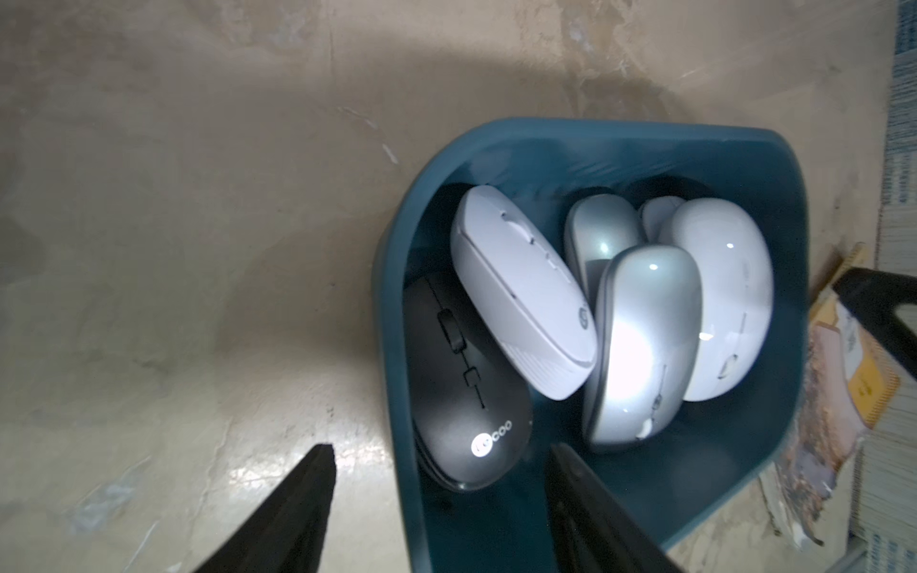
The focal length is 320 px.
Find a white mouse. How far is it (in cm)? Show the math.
Location: (711, 228)
Edges: (706, 198), (737, 384)
Apparent size = sqrt((737 - 706)^2 + (384 - 198)^2) = 189 px
Real size ≈ 9.1 cm
Distance from the camera = focal length * real size / apparent size = 320 * 9.1 / 189 = 15.4 cm
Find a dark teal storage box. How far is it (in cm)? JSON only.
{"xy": [552, 162], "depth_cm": 12.4}
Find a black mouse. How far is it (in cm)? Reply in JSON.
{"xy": [469, 390], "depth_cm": 11.9}
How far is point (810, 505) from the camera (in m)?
0.327
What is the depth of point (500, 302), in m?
0.115
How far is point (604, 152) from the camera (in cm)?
12.1
